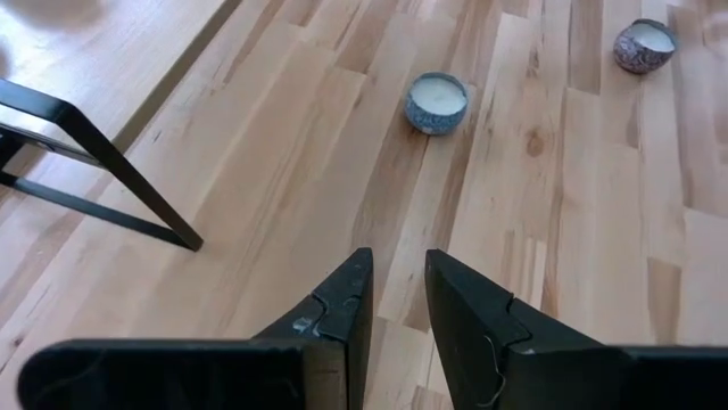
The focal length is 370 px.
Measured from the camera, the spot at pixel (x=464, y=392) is 7.6 centimetres away.
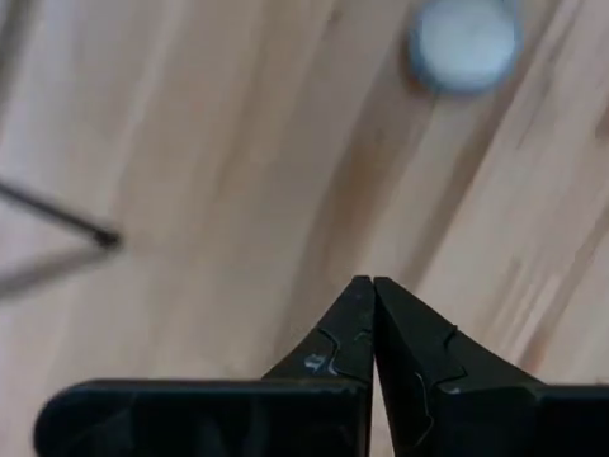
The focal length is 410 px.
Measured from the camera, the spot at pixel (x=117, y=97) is 28.5 centimetres away.
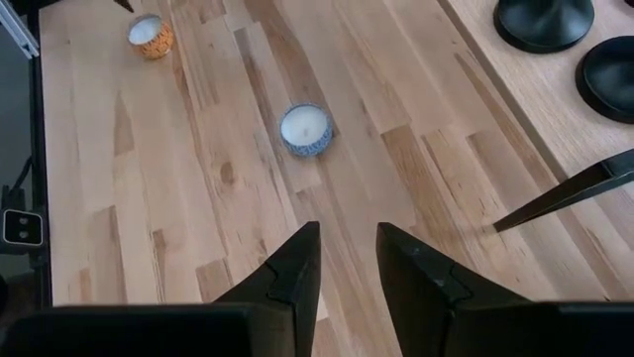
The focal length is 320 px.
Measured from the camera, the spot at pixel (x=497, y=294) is 6.1 centimetres away.
